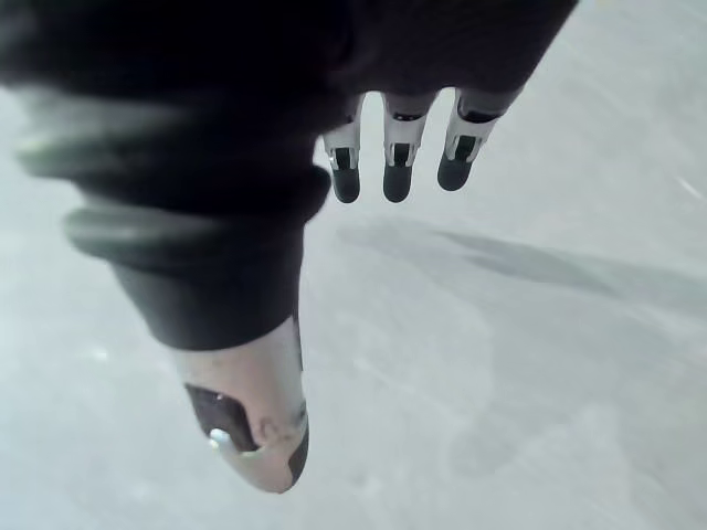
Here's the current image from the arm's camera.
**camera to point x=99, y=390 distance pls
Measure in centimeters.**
13.2 cm

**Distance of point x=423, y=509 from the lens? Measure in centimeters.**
13.7 cm

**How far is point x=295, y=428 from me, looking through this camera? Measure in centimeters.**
8.2 cm

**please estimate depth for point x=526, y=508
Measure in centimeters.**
14.4 cm

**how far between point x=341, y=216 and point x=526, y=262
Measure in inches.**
4.2 in

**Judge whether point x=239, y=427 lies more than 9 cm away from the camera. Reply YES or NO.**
NO

